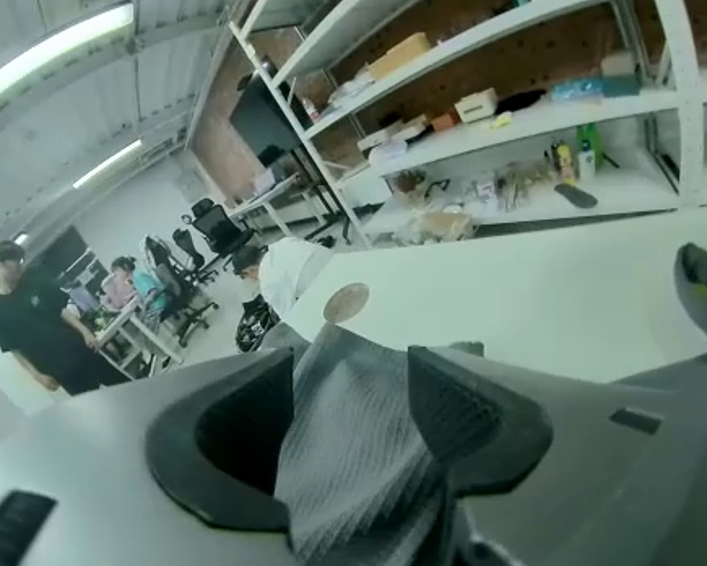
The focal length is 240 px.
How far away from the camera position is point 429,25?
3.166 feet

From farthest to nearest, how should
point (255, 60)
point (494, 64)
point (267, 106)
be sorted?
point (267, 106)
point (255, 60)
point (494, 64)

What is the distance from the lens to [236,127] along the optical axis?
2.234 m

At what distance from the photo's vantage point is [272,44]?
1.586 meters

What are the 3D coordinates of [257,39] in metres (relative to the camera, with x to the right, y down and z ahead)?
(-0.983, -2.360, 1.606)

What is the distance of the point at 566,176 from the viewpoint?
3.140 feet

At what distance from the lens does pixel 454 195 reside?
1507mm

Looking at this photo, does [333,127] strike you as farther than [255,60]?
Yes

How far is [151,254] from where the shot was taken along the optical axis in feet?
7.587

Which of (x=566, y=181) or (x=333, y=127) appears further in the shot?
(x=333, y=127)

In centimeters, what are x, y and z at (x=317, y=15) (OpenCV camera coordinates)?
(-28.4, -202.2, 119.2)

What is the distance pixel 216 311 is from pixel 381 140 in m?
2.644

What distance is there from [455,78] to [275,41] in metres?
1.739

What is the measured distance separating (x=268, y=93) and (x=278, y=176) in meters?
1.261

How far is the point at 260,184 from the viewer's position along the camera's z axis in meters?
2.869

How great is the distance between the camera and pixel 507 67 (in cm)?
96.1

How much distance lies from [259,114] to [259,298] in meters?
1.727

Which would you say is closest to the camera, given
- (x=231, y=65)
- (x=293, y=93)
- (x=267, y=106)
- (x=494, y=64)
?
(x=494, y=64)

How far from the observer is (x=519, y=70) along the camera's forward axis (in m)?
0.940

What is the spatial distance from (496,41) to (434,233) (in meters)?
1.239

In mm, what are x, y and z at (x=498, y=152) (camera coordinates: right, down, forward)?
(1002, -855, 1374)

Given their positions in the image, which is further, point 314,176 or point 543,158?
point 314,176

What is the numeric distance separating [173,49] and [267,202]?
228.4 centimetres
